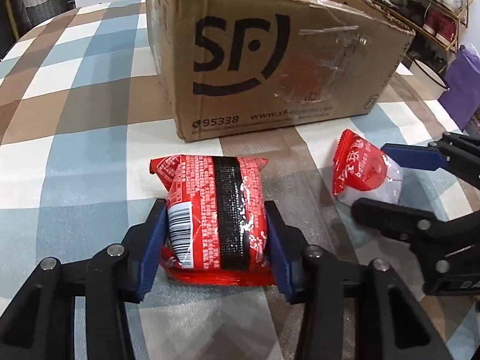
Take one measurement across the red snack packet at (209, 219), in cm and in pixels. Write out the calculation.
Actual span ≈ 4.4 cm
Edges: (169, 222), (265, 217)
Apparent span = √((265 − 169)² + (222 − 217)²) = 96 px
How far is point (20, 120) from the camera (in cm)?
22.0
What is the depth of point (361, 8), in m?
0.22
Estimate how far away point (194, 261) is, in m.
0.09
